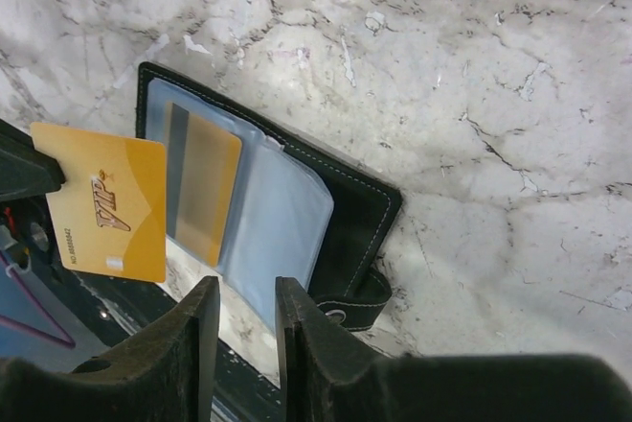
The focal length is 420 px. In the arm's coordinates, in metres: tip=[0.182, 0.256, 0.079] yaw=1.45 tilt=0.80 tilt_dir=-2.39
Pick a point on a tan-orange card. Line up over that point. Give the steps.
Tan-orange card: pixel (107, 205)
Spot straight below the gripper: (315, 242)
Gap right in the image ≈ -0.080 m
Gap up in the image ≈ 0.014 m
Image right, in the arm's axes = (cos(yaw), sin(yaw)) = (cos(1.45), sin(1.45)) = (0.121, 0.993)
Image up, in the arm's axes = (-sin(yaw), cos(yaw)) = (-0.993, 0.121)
Move = gap right · image right + gap up · image up = -0.080 · (0.121, 0.993) + 0.014 · (-0.993, 0.121) = (-0.024, -0.078) m
Target = tip + move = (0.182, 0.256) + (-0.024, -0.078) = (0.158, 0.178) m
Length of the move = √((-0.024)² + (-0.078)²) = 0.082 m
Lined up before moving (within 0.02 m)? 0.082 ≥ 0.02, so no
